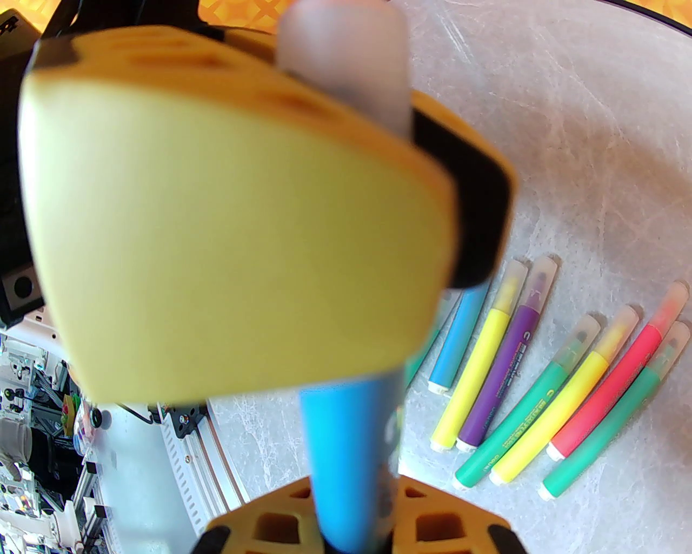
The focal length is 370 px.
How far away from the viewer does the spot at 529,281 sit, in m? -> Approximately 0.222 m
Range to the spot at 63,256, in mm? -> Approximately 25 mm
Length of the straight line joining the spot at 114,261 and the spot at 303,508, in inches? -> Approximately 2.6 in
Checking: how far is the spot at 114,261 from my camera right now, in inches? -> Approximately 1.0 in
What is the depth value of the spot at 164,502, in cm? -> Approximately 37.6 cm
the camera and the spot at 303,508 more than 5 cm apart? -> Yes
